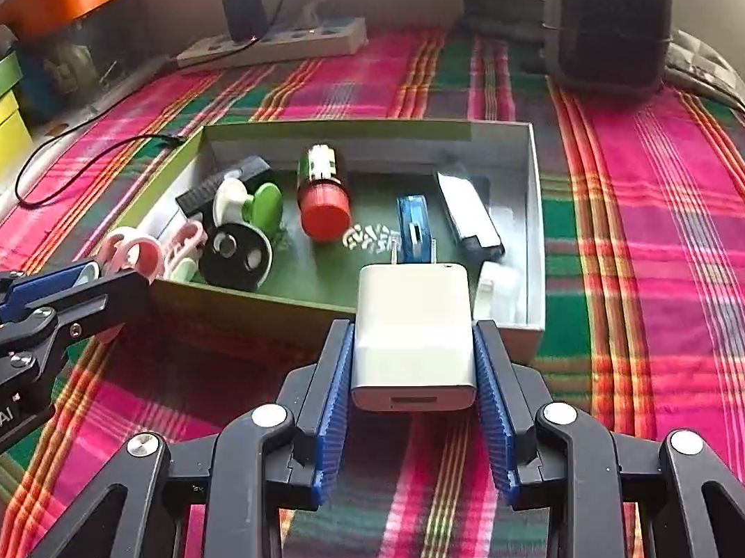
A straight line from the bed cover seen at (703, 303) to the red cap seen at (324, 202) would be 213 millimeters long.
The physical width of the red cap comes out to 27 millimeters.
The width across the white charger works out to 31 millimeters.
Of the white charger and the red cap, the lower depth value goes to the white charger.
The scene depth at the bed cover is 188 millimeters.
